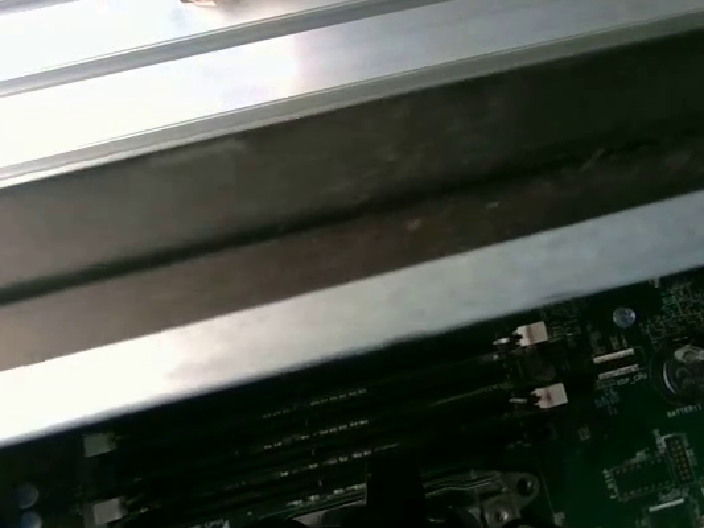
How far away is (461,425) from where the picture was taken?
0.579ft

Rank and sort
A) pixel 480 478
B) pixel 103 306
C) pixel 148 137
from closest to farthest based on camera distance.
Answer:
1. pixel 103 306
2. pixel 480 478
3. pixel 148 137

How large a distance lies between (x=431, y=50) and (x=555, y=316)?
0.422 feet

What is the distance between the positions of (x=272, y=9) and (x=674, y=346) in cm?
21.5

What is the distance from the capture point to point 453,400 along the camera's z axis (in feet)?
0.585

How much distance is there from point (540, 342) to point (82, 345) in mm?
166

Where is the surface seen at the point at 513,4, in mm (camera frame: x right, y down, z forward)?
(73, -118, 237)

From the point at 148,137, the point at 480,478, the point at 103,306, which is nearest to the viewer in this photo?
the point at 103,306

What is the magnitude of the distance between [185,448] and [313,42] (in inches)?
6.92

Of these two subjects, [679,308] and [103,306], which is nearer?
[103,306]

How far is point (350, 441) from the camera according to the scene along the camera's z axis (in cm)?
17.7

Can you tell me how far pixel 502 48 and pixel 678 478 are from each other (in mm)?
186

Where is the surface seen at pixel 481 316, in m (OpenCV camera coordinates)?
(0.010, 0.004, 0.038)

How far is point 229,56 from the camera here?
23.3 centimetres

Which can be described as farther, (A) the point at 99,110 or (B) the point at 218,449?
(A) the point at 99,110

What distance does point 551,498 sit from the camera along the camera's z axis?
174 mm

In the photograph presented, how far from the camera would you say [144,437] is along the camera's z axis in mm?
177

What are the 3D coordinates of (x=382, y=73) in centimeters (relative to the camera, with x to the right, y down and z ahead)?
(1.3, -8.4, 23.1)

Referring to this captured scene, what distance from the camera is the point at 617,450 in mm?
177

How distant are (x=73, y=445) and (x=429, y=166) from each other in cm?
18.7

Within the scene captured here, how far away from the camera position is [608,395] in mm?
181

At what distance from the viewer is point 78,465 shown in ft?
0.585

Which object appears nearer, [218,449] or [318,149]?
[318,149]
